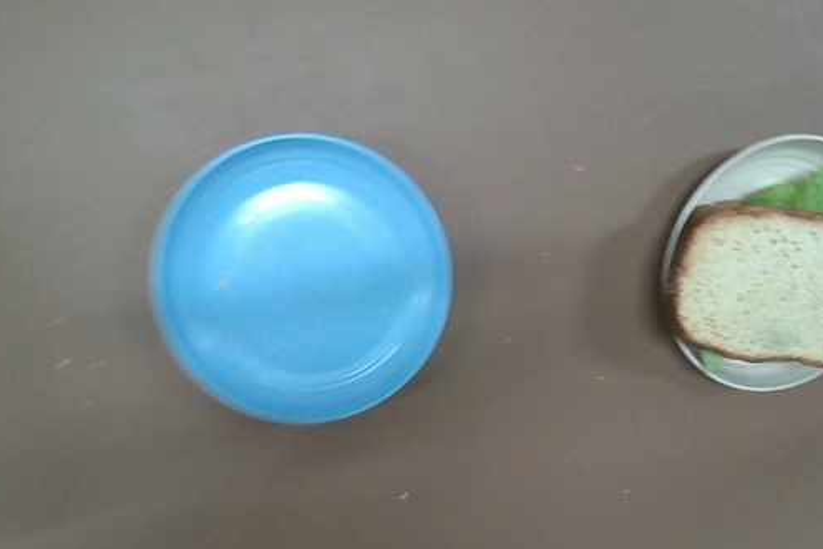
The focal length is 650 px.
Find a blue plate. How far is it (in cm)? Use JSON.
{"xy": [302, 269], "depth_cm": 45.4}
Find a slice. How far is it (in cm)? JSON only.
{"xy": [772, 284], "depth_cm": 46.1}
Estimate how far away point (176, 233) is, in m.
0.423
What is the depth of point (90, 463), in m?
0.472
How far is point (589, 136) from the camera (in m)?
0.471
